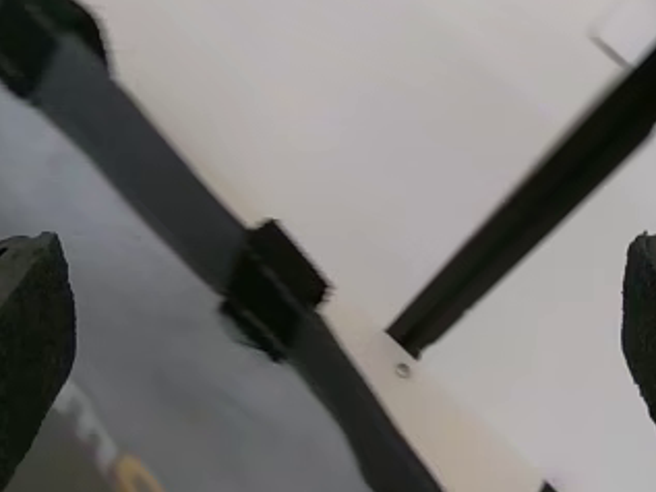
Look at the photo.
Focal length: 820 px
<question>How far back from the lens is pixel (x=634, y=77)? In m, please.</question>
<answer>About 0.466m</answer>
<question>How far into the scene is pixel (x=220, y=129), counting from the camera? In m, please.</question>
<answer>About 0.733m</answer>
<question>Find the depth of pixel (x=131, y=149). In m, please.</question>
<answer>About 0.238m</answer>
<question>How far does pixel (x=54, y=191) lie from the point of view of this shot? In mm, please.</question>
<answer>About 263mm</answer>
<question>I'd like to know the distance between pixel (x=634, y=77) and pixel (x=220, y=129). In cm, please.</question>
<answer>About 38.5cm</answer>
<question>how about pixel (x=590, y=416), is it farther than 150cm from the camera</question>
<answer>No</answer>
